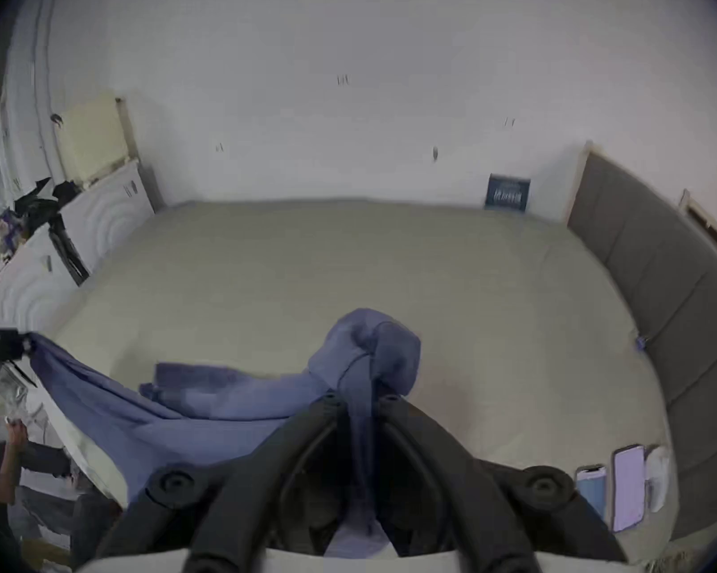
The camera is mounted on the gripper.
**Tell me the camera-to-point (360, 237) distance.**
approximately 75.2 centimeters

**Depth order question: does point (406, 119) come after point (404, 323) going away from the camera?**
yes

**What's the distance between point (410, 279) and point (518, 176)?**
approximately 66.4 centimeters

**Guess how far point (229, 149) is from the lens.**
approximately 96.1 centimeters

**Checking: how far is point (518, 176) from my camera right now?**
approximately 78.6 centimeters

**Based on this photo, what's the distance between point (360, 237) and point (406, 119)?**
approximately 47.2 centimeters

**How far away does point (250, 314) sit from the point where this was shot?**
approximately 54.0 centimeters

